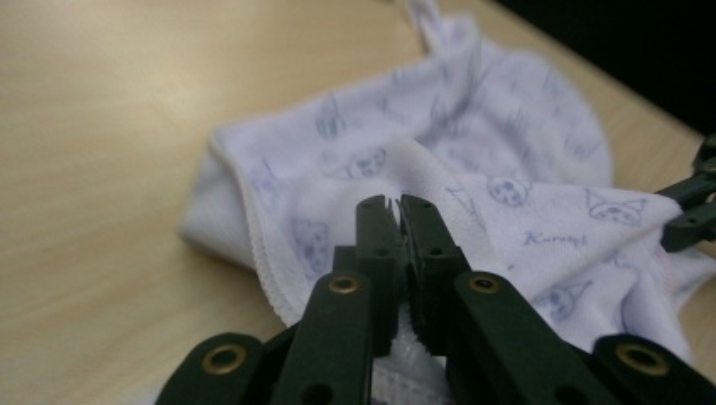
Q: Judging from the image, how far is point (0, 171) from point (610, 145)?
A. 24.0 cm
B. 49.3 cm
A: B. 49.3 cm
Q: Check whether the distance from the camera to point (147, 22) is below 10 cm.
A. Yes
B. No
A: B. No
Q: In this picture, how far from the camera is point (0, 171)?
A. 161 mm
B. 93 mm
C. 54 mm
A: A. 161 mm
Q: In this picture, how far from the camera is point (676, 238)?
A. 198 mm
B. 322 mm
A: A. 198 mm
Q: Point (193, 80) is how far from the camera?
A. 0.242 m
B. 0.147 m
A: A. 0.242 m
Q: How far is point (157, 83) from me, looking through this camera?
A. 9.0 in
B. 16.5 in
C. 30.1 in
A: A. 9.0 in
